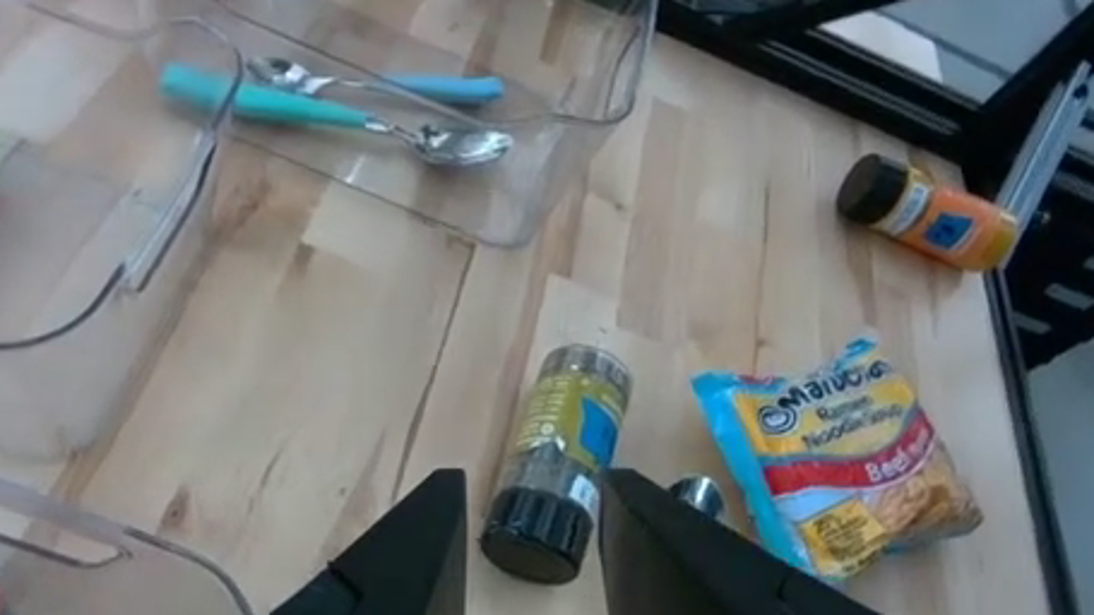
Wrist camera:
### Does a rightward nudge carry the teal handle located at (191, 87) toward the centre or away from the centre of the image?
toward the centre

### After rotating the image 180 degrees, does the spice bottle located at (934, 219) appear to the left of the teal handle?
yes

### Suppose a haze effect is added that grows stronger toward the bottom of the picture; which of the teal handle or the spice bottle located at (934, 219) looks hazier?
the spice bottle

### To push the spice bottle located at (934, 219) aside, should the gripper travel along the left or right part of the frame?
right

